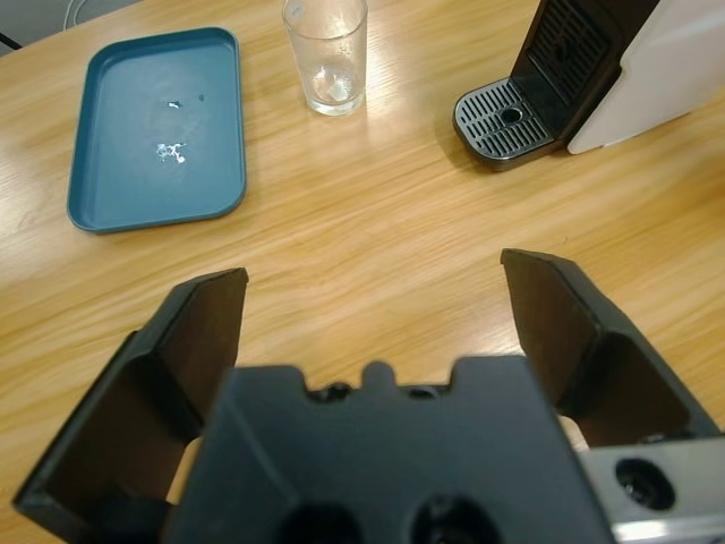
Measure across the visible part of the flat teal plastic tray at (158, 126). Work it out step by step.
Real span ~ 17.3 cm
Edge pixels: (74, 134), (243, 125)
Span in pixels = sqrt((243 - 74)**2 + (134 - 125)**2) = 169 px
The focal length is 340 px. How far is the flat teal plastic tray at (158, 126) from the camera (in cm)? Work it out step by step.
Distance from the camera = focal length * real span / span in pixels = 340 * 17.3 / 169 = 34.8 cm
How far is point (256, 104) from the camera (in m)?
0.36
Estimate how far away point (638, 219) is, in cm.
31.8
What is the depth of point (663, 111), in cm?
31.8
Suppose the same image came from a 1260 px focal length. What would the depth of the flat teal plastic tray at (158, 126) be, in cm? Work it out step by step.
Distance from the camera = focal length * real span / span in pixels = 1260 * 17.3 / 169 = 129.0 cm
